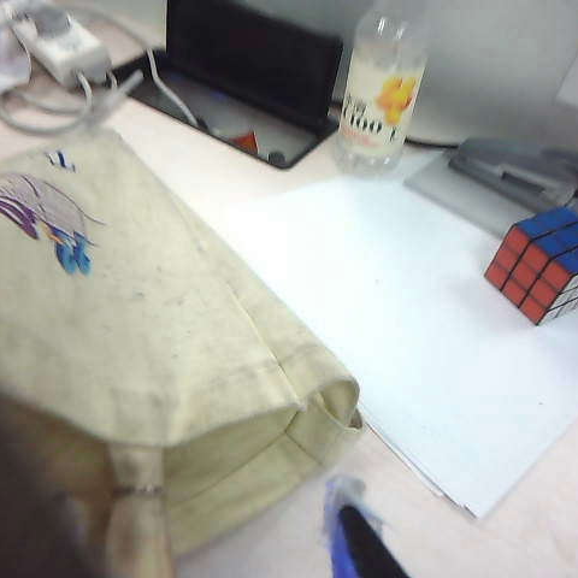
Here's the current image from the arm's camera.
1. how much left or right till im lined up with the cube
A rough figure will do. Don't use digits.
right two hundred eleven millimetres
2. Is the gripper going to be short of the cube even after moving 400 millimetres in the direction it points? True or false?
false
